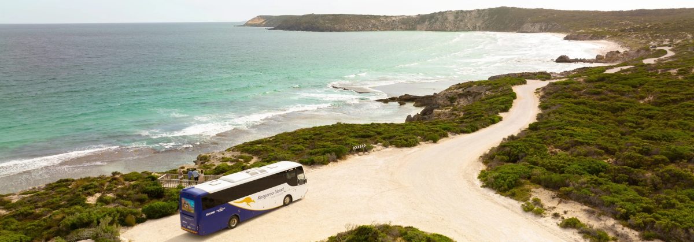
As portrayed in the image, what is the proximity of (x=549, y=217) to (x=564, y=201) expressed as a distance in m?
2.03

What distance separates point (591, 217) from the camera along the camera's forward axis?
21.1m

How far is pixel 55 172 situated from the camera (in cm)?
3888

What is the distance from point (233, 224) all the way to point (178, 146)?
28.6 metres

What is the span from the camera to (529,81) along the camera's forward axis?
70.9 metres

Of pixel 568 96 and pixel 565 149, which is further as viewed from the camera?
pixel 568 96

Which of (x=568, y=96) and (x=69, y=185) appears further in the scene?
(x=568, y=96)

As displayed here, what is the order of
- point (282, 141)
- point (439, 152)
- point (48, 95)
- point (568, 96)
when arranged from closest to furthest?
point (439, 152) < point (282, 141) < point (568, 96) < point (48, 95)

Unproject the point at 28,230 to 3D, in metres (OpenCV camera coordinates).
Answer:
(-15.07, 5.16, 21.27)

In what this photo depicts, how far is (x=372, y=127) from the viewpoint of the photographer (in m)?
43.9

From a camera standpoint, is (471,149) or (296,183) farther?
(471,149)

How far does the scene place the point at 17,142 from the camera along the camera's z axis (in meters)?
47.0

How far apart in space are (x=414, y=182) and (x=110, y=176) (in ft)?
73.9

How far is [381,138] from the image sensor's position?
38344 millimetres

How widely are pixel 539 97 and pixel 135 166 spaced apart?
4631cm

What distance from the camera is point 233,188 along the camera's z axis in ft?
69.1

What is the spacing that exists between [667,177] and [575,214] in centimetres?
671

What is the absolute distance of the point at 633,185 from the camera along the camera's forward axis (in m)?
24.5

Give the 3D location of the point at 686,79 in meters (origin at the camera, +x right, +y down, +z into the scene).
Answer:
(39.29, -4.75, 52.06)

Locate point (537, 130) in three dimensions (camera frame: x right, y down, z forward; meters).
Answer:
(16.28, 0.79, 38.47)

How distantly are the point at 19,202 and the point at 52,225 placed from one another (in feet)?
22.9

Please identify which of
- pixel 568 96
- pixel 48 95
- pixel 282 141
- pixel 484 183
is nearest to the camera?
pixel 484 183

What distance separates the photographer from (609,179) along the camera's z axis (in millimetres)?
25109
